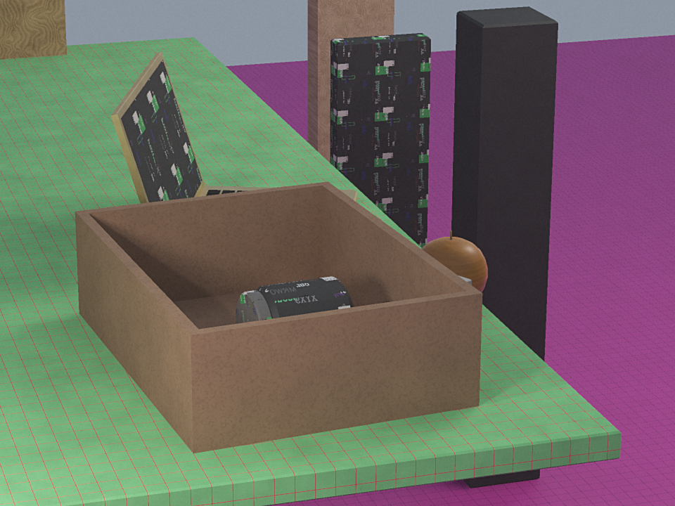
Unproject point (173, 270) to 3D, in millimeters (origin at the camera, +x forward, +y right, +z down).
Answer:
(2250, -185, 19)

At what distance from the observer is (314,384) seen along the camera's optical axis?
1.913 meters

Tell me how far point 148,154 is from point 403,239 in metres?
0.427

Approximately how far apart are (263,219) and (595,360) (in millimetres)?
2054

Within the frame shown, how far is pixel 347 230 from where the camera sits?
2.234 meters

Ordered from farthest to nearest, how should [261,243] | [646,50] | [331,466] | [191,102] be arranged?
[646,50] > [191,102] > [261,243] > [331,466]

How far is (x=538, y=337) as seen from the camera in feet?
11.707

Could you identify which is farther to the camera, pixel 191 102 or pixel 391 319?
pixel 191 102

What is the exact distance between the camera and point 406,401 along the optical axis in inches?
77.13

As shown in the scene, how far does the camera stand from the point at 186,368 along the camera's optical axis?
187.1 centimetres

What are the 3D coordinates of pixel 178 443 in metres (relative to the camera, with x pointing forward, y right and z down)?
(1.908, -0.151, 0.181)

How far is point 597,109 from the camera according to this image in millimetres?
6134

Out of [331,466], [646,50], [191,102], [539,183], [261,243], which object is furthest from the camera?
[646,50]

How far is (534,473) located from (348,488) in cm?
183.2

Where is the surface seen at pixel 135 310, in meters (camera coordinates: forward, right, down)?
(2.014, -0.204, 0.058)

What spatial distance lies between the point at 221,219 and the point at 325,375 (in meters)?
0.391

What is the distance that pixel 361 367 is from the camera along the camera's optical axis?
1.928 metres

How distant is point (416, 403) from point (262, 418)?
0.161 m

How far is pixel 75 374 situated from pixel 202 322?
0.187m

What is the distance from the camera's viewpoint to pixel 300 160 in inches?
110.47

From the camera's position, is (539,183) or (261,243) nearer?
(261,243)

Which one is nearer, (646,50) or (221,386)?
(221,386)

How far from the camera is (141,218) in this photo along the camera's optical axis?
2216 millimetres
